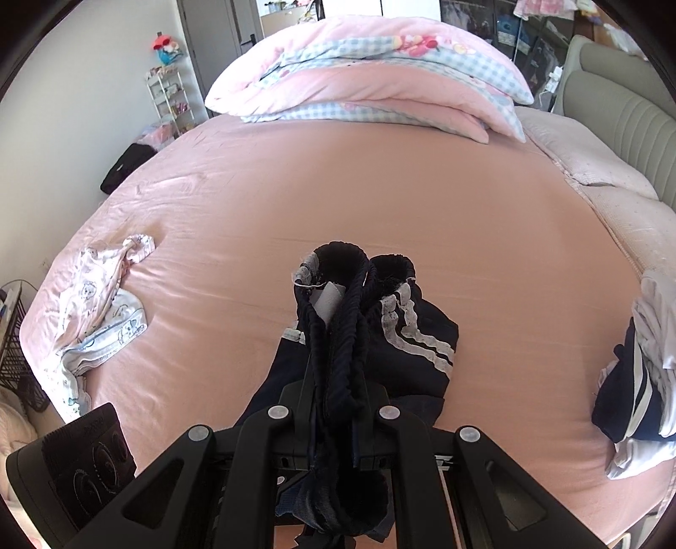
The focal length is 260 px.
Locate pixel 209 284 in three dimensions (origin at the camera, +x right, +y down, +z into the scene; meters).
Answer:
(-0.159, -0.013, 0.292)

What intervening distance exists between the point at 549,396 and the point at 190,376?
33.7 centimetres

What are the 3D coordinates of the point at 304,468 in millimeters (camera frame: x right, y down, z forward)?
(-10, 51, 63)

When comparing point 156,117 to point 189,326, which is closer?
point 189,326

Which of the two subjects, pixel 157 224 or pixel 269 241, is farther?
pixel 157 224

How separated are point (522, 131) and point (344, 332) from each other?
0.693m

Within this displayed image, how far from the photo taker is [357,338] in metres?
0.104

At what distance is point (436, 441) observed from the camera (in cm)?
6.8

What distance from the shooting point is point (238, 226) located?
356 millimetres

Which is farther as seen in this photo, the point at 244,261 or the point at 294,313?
the point at 244,261

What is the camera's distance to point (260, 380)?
20.7 cm

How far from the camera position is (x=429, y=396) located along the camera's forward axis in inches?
6.41

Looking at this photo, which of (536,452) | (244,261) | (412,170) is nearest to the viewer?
(536,452)

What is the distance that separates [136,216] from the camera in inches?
17.81

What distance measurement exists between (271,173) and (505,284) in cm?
43.7

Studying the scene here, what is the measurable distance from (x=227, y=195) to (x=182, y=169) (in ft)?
1.084

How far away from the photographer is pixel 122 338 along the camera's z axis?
0.801 ft

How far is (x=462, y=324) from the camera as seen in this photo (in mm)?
224

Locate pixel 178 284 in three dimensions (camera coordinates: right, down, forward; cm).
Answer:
(-21.1, -1.4, 29.9)

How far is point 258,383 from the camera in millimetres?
205

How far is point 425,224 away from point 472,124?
0.419m

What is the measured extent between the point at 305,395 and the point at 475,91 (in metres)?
0.664

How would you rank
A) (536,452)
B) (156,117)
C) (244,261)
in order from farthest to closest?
(156,117) > (244,261) > (536,452)
